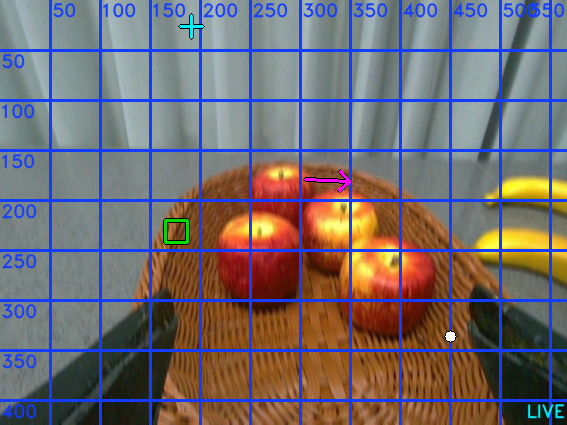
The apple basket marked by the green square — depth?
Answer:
305 mm
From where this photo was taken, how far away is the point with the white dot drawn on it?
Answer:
245 mm
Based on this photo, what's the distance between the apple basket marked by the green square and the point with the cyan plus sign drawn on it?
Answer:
441 mm
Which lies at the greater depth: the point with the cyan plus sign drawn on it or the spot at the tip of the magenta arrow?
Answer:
the point with the cyan plus sign drawn on it
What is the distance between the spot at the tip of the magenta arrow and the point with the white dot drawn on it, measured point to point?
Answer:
207 mm
